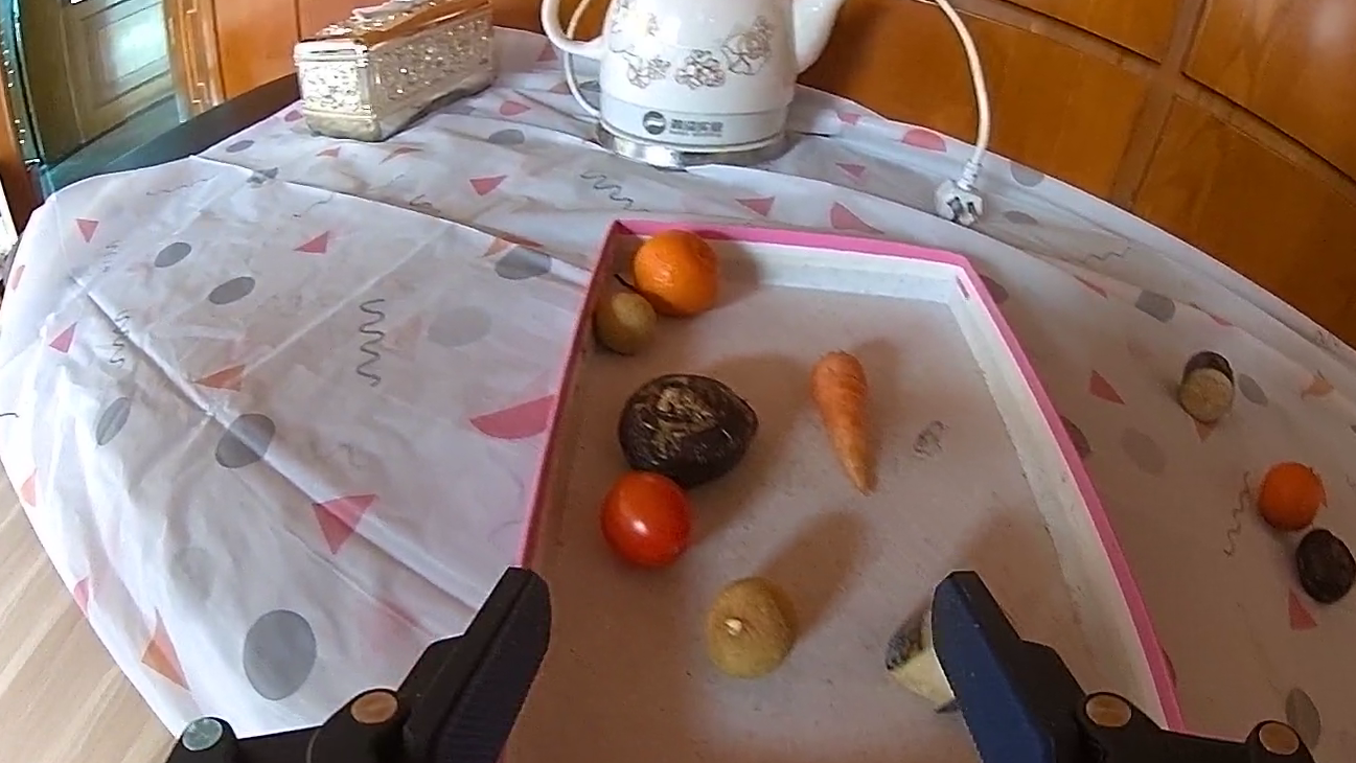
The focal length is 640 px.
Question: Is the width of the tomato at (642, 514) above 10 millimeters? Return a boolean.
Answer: true

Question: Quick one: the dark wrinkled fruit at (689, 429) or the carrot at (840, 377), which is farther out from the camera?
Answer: The carrot is farther.

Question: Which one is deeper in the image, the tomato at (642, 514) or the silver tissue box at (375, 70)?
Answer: The silver tissue box is more distant.

